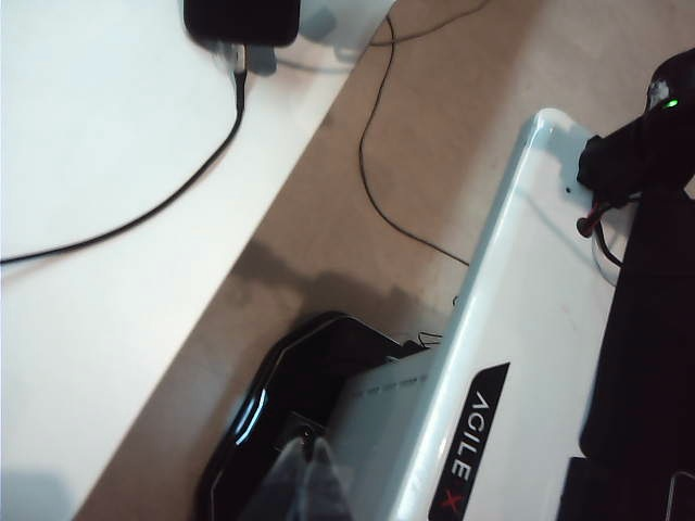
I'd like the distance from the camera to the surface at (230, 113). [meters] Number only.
0.348
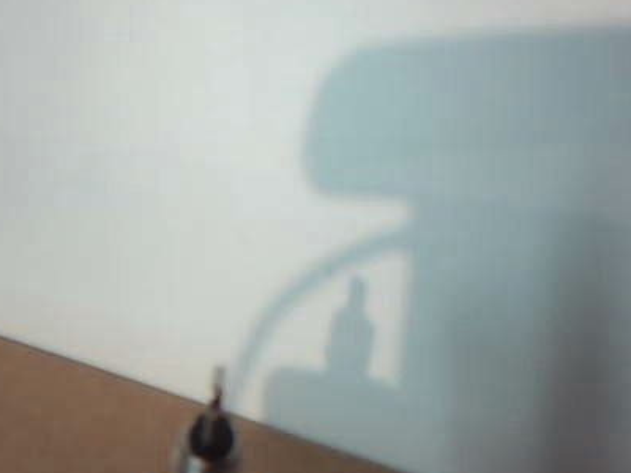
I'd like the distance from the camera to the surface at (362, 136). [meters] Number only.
0.131
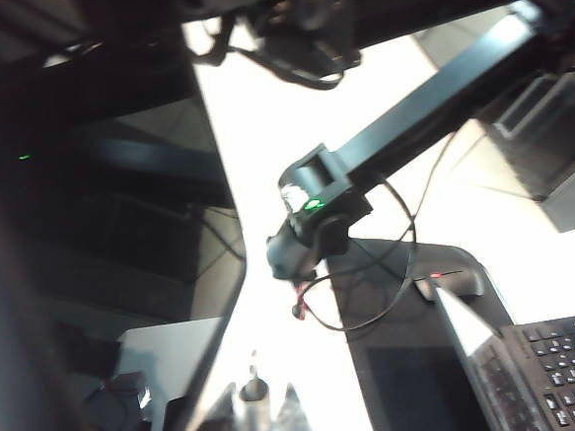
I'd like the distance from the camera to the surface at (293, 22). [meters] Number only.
0.241
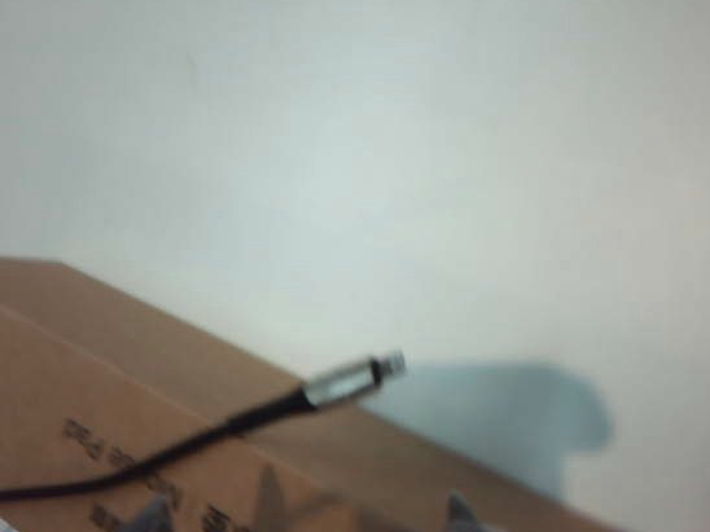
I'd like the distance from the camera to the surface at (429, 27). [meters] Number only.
0.227
